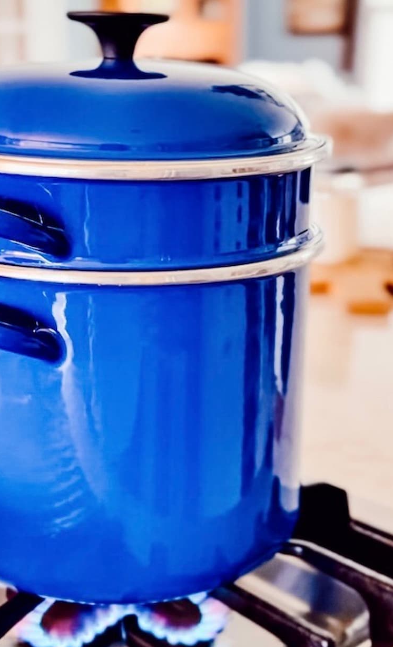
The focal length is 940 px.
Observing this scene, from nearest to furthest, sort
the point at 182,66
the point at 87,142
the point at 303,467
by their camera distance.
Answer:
the point at 87,142
the point at 182,66
the point at 303,467

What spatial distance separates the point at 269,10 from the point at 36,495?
6.67 meters

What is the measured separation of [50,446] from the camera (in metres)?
0.42

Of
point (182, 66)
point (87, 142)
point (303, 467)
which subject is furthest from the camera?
point (303, 467)

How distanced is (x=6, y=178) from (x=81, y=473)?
13 cm

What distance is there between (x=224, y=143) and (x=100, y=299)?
0.09 meters

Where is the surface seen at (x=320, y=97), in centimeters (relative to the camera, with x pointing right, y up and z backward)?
(41, 75, -321)

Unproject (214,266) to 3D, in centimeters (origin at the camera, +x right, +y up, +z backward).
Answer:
(1, 2, -41)

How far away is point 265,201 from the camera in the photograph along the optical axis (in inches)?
16.8

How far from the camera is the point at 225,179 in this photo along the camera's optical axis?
1.33 ft

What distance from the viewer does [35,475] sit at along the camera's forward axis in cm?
43

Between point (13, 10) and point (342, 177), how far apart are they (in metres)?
4.63

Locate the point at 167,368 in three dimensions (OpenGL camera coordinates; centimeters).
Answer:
(-1, -2, -42)

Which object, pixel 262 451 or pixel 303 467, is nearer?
pixel 262 451

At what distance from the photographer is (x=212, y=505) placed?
1.45ft

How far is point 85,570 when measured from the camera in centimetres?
43

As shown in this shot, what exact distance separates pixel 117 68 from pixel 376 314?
0.67 meters

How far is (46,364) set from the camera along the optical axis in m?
0.42

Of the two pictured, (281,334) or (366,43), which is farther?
(366,43)

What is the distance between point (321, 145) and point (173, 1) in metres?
5.59

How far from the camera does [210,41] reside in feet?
19.6

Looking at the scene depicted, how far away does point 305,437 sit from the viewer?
2.50ft
